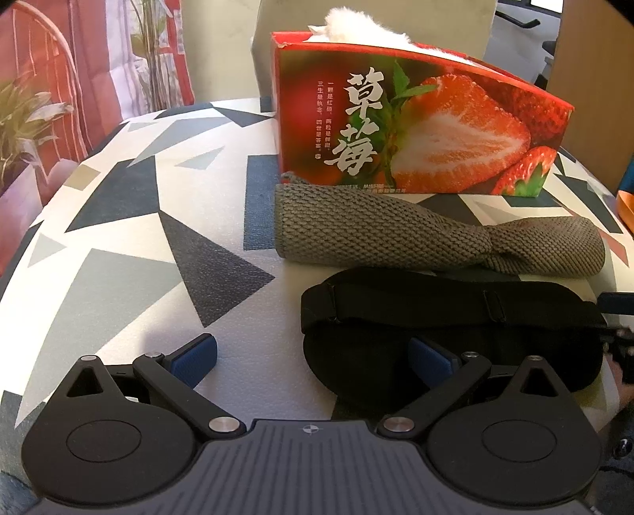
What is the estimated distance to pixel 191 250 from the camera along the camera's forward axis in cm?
20.9

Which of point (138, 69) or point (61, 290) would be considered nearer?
point (61, 290)

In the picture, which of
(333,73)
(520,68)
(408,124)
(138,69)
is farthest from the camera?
(520,68)

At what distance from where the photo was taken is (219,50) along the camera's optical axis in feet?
4.04

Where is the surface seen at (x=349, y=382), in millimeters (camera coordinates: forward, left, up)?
(136, -18, -56)

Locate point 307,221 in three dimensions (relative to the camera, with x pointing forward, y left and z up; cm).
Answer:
(16.8, 0.3, 2.6)

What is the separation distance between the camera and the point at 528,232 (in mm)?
180

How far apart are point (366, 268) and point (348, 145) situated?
0.10 m

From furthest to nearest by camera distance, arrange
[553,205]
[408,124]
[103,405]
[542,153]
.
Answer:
[553,205] > [542,153] > [408,124] > [103,405]

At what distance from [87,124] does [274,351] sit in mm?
492

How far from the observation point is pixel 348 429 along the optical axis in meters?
0.06

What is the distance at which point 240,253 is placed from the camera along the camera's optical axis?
20.8 cm

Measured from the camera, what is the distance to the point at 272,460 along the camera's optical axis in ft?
0.16

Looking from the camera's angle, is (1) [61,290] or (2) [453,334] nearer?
(2) [453,334]

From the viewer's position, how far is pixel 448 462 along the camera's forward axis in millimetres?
44

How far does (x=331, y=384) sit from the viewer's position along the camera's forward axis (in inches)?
5.41

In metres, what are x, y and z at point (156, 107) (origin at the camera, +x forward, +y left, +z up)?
(0.570, 0.376, 0.388)

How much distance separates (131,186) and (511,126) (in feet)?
1.29

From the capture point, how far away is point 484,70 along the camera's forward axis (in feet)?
0.56

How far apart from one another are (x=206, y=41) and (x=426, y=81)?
1.59 meters

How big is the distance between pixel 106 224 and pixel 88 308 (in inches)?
3.89

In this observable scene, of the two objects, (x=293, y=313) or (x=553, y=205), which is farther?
(x=553, y=205)

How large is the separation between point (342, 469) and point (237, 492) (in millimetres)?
20
